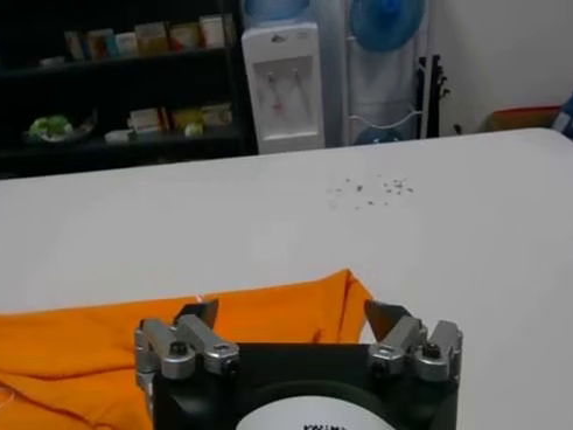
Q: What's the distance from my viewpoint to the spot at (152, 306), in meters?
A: 0.400 m
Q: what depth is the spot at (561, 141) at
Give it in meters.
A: 0.611 m
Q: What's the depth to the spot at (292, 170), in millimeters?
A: 641 mm
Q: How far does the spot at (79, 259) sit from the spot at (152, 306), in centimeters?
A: 16.0 cm
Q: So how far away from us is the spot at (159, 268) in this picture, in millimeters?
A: 457 mm
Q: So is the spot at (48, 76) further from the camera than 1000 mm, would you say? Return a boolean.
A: true
